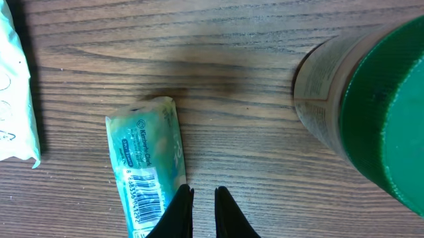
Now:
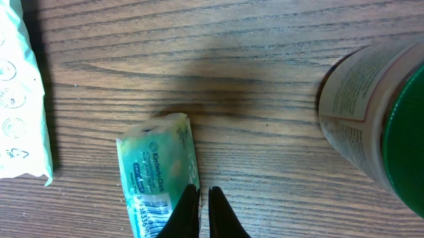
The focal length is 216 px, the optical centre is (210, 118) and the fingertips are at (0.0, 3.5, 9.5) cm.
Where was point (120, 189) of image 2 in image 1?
[109, 171]
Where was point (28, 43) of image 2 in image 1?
[11, 26]
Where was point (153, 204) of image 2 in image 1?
[141, 178]
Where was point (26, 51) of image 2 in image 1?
[10, 34]
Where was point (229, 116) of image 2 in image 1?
[212, 100]
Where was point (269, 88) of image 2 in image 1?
[249, 73]
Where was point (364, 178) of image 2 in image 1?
[333, 156]
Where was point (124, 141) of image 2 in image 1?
[113, 119]
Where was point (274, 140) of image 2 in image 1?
[254, 122]
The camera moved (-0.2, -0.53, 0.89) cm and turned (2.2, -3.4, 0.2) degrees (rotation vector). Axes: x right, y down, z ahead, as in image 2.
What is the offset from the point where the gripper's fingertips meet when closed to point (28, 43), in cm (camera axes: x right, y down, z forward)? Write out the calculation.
Match in image 1: (11, 26)
Lens distortion: small
Without the rotation = (11, 26) rotated by (-2.2, 3.4, -0.2) degrees = (36, 41)
Parallax in x = 36 - 28 = 8 px, too small to triangulate
Estimated depth: about 12.8 cm
Right of the camera: about -11.0 cm
Down from the camera: about -4.5 cm
From the fingertips = (right, down, depth) - fingertips = (-11.0, -4.5, 12.8) - (0.0, 3.5, 9.5) = (-11.0, -8.0, 3.3) cm
Between the fingers? no
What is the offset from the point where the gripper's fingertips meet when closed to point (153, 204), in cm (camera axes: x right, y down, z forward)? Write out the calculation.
Match in image 1: (141, 178)
Lens distortion: small
Without the rotation = (141, 178) rotated by (-2.2, 3.4, -0.2) degrees = (154, 186)
Parallax in y = 186 - 204 = -18 px
Pixels from centre = 186 - 118 = 68 px
Depth = (focal length * move down - pixels from centre * move ahead) / parallax = (216 * (-0.53) - 68 * 0.89) / (-18) = (-114.48 - 60.52) / (-18) = -175 / (-18) = 9.7 cm
Right of the camera = (x - centre x) * depth / focal length = (153 - 210) * 9.7 / 216 = -2.6 cm
Down from the camera = (y - centre y) * depth / focal length = (204 - 118) * 9.7 / 216 = 3.9 cm
From the fingertips = (right, down, depth) - fingertips = (-2.6, 3.9, 9.7) - (0.0, 3.5, 9.5) = (-2.6, 0.4, 0.2) cm
Between the fingers? maybe
